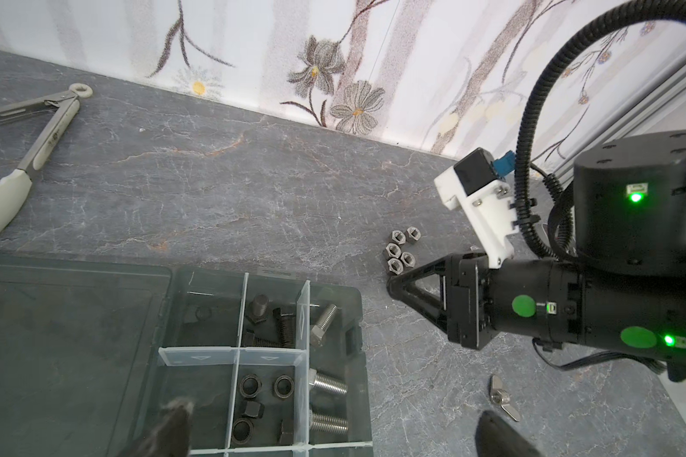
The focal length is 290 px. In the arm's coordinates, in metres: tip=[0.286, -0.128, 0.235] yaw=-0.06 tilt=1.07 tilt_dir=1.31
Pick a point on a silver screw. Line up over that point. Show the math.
Silver screw: pixel (321, 381)
Where the gripper would land: (247, 446)
Error right in the image ~ 0.067 m
Error up in the image ~ 0.054 m
Image right, in the arm's axes = (cos(yaw), sin(yaw)) = (cos(-0.06), sin(-0.06)) = (0.998, -0.060)
Image up, in the arm's axes = (-sin(yaw), cos(yaw)) = (0.060, 0.998)
Move = error right * image right + error up * image up = 0.067 * (0.998, -0.060) + 0.054 * (0.060, 0.998) = (0.070, 0.050) m
Target = tip + move = (0.286, -0.128) + (0.070, 0.050) = (0.356, -0.078) m
Length of the move = sqrt(0.070**2 + 0.050**2) = 0.086 m
Lined up before moving (within 0.02 m)? 0.086 >= 0.02, so no
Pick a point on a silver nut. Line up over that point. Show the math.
Silver nut: pixel (394, 264)
Where the gripper would land: (247, 446)
Error right in the image ~ 0.181 m
Error up in the image ~ 0.216 m
Image right, in the arm's axes = (cos(yaw), sin(yaw)) = (cos(-0.06), sin(-0.06)) = (0.998, -0.060)
Image up, in the arm's axes = (-sin(yaw), cos(yaw)) = (0.060, 0.998)
Move = error right * image right + error up * image up = 0.181 * (0.998, -0.060) + 0.216 * (0.060, 0.998) = (0.194, 0.205) m
Target = tip + move = (0.286, -0.128) + (0.194, 0.205) = (0.480, 0.077) m
Length of the move = sqrt(0.194**2 + 0.205**2) = 0.282 m
Lined up before moving (within 0.02 m)? 0.282 >= 0.02, so no
